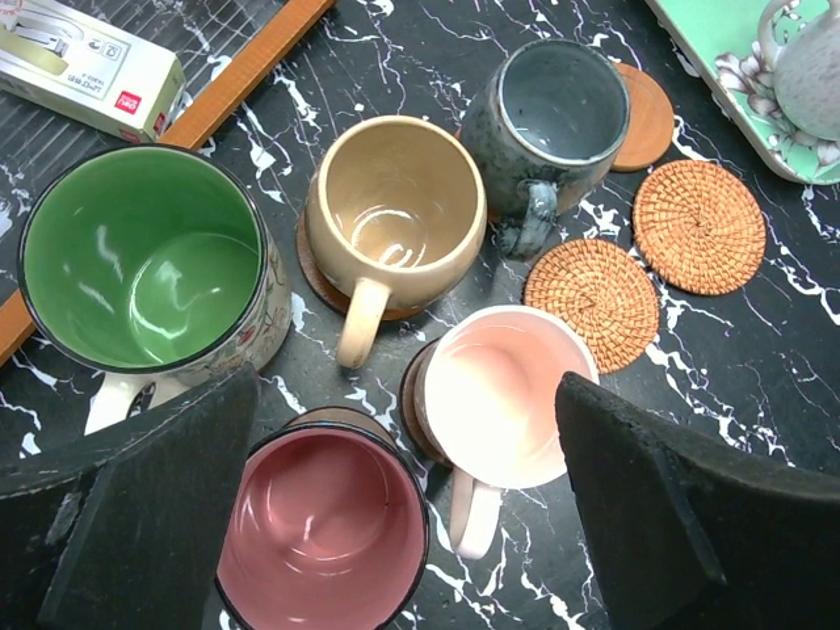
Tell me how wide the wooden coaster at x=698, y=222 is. 10.7 cm
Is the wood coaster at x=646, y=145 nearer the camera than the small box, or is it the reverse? the small box
